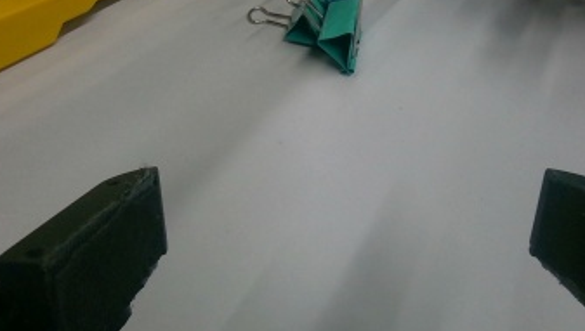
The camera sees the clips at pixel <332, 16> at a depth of 22 cm.
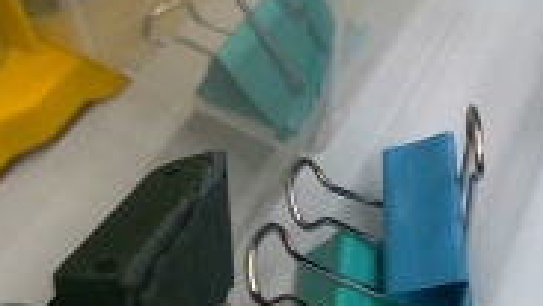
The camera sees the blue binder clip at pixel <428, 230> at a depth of 15 cm.
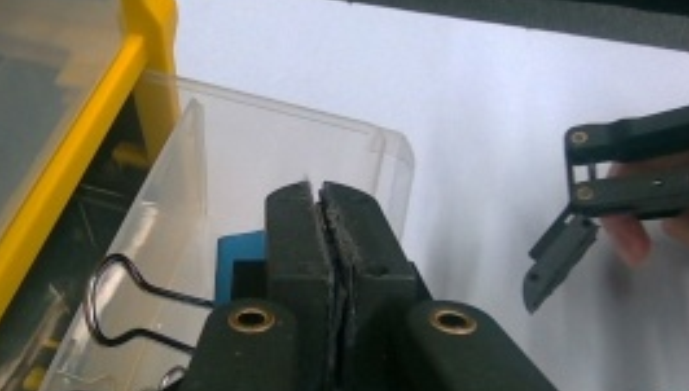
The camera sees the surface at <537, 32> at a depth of 40 cm.
